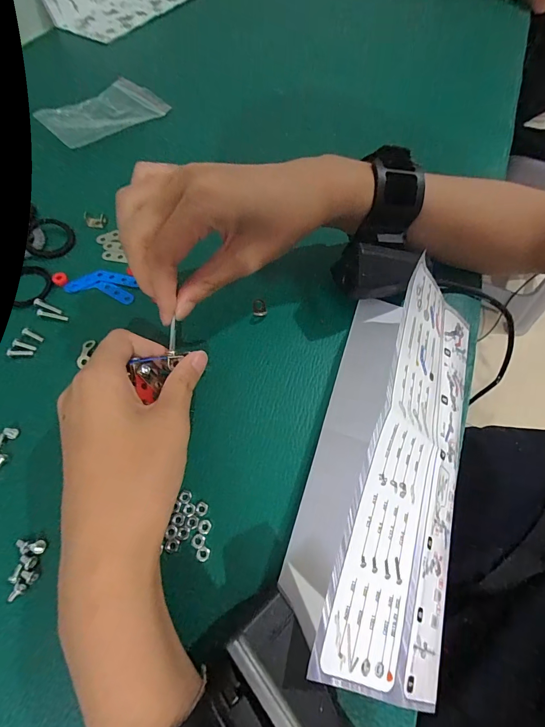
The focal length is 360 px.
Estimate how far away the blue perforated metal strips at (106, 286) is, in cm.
27.7
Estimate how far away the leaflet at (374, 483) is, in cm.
20.4
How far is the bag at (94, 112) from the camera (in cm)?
37.7
